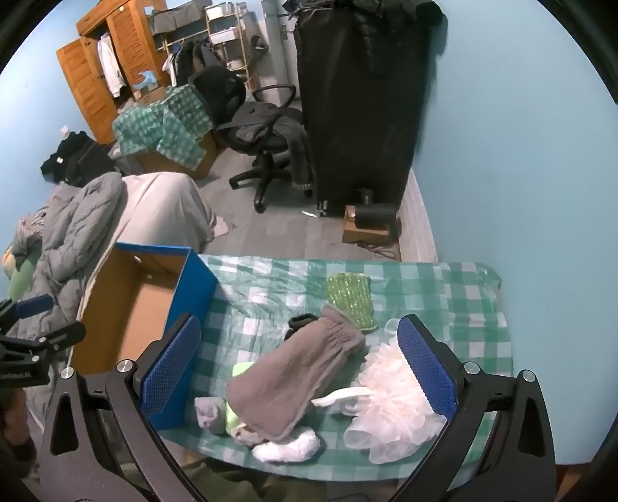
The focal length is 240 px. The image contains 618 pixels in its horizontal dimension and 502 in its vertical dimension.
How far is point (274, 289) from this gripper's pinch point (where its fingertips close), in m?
0.311

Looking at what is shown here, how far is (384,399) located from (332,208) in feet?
4.108

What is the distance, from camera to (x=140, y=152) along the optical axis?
58.39 inches

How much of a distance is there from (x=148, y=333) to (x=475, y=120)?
894 millimetres

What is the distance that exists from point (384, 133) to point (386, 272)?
0.737m

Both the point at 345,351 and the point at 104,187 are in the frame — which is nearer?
the point at 345,351

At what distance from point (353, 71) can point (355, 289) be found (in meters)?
0.771

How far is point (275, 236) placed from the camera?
1403 millimetres

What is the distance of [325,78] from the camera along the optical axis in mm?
722

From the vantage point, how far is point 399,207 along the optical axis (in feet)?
4.067

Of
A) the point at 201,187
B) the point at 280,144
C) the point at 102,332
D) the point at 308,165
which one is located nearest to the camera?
the point at 102,332

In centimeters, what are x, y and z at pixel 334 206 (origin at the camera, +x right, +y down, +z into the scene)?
(20.4, -25.9, 136.0)

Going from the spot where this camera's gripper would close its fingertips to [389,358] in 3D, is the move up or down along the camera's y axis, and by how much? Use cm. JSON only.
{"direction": "down", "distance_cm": 9.8}

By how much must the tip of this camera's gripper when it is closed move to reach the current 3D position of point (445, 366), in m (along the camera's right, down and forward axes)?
(0.051, 0.004, -0.064)

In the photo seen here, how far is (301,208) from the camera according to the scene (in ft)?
4.919

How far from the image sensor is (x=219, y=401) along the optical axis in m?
0.306

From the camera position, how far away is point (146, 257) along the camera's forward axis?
430 mm

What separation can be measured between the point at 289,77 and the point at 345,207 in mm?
2074

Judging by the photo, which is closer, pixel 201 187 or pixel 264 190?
pixel 264 190

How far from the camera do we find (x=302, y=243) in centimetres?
135.9

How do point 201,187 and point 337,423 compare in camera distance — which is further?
point 201,187

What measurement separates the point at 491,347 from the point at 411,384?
9.68 inches

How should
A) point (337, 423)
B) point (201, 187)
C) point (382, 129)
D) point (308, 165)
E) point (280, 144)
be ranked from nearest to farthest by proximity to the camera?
point (337, 423)
point (382, 129)
point (280, 144)
point (308, 165)
point (201, 187)

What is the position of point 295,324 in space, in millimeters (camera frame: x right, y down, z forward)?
(-5, 111, 351)

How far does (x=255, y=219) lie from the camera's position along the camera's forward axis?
1497mm

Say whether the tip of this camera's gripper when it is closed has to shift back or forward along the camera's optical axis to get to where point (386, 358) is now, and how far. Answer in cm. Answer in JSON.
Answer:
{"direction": "forward", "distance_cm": 13.6}

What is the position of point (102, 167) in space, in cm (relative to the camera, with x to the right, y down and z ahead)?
(-167.7, -71.2, 143.2)
